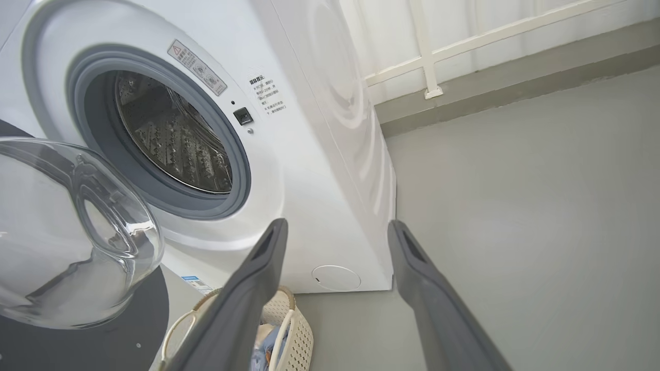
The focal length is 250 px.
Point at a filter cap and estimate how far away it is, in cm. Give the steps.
Location: (335, 278)
Edges: (312, 275), (360, 281)
Size in the image = sqrt((360 - 312)^2 + (281 - 275)^2) = 48 px
Real size: about 10.3 cm
Distance = focal length * real size / size in the image = 250 * 10.3 / 48 = 53.6 cm
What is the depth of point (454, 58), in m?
1.03
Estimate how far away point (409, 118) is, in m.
1.02
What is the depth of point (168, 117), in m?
0.63
